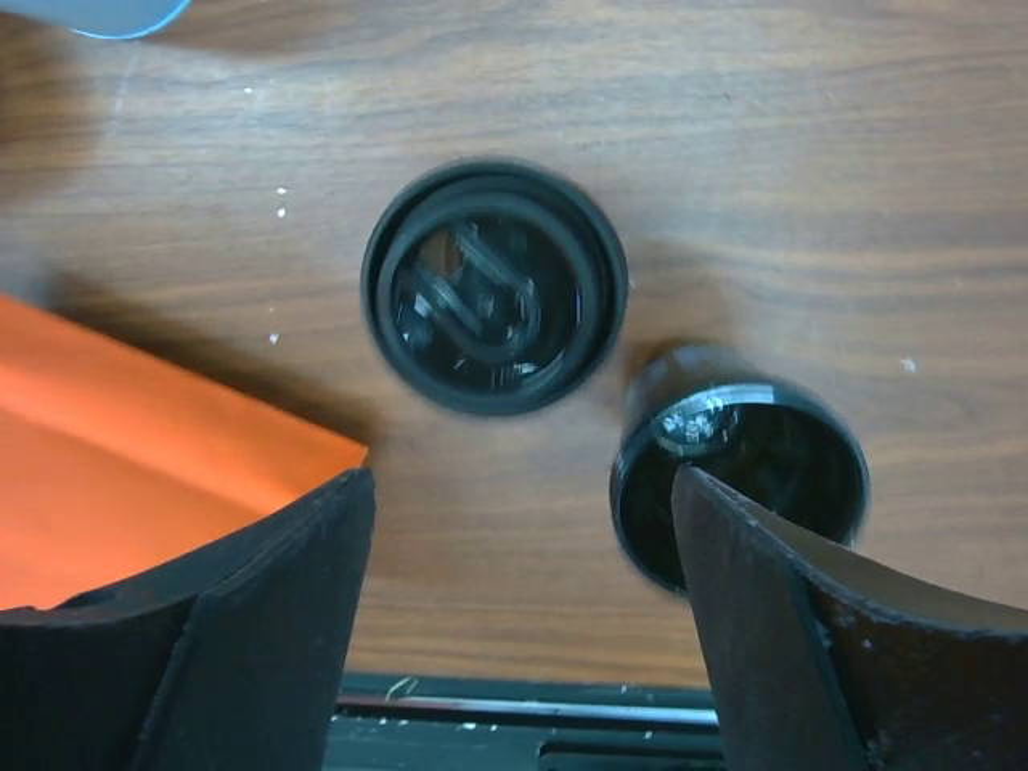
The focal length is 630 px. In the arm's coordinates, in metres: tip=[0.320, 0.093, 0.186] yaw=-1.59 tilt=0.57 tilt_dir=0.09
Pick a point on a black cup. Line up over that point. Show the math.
Black cup: pixel (741, 432)
Spot straight below the gripper: (536, 389)
Error right in the picture ≈ 0.093 m
Error up in the picture ≈ -0.046 m
Picture right, in the arm's axes = (cos(yaw), sin(yaw)) = (cos(-1.59), sin(-1.59)) = (-0.019, -1.000)
Picture up, in the arm's axes = (-sin(yaw), cos(yaw)) = (1.000, -0.019)
Move = error right × picture right + error up × picture up = 0.093 × (-0.019, -1.000) + (-0.046) × (1.000, -0.019) = (-0.048, -0.092) m
New position = tip + move = (0.320, 0.093) + (-0.048, -0.092) = (0.272, 0.001) m
Length of the move = √((-0.048)² + (-0.092)²) = 0.104 m
Lined up to begin with (within 0.02 m)? 0.104 ≥ 0.02, so no
